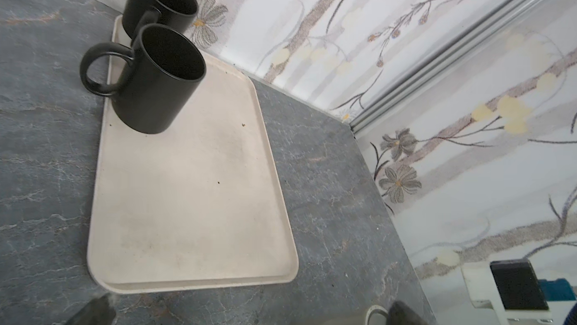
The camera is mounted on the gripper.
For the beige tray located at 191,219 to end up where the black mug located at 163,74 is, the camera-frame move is 2.0 cm to the left, 15.0 cm up and 4.3 cm back.
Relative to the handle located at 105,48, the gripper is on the right.
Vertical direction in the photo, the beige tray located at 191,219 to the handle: up.
